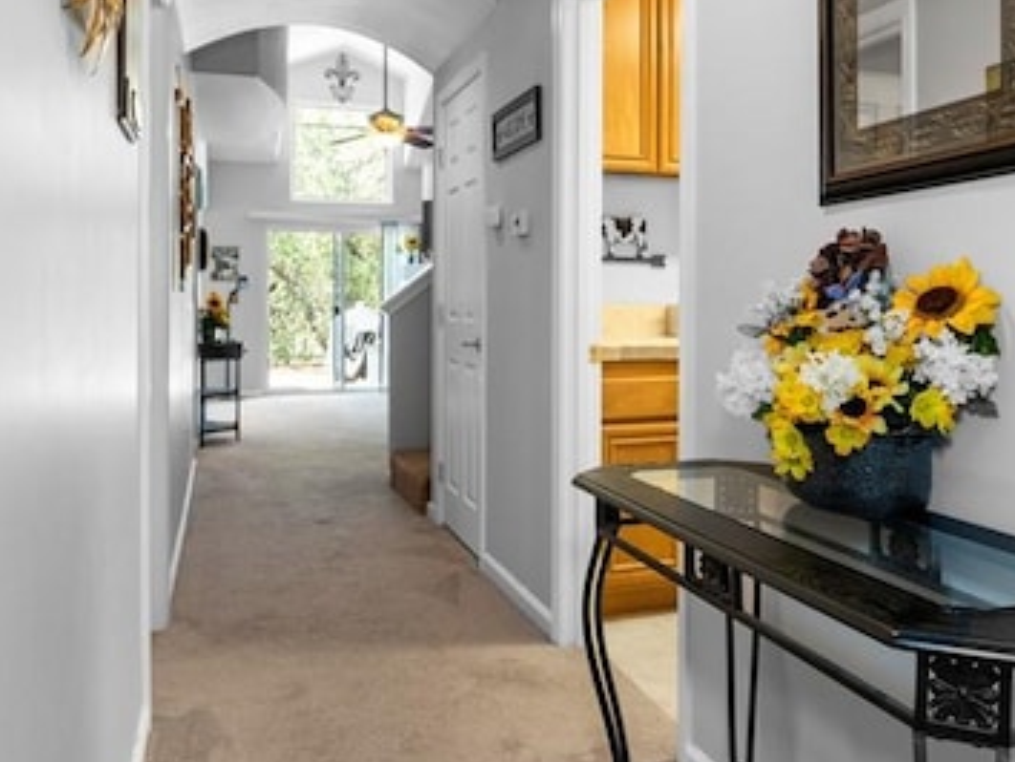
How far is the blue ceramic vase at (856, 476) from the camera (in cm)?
148.6
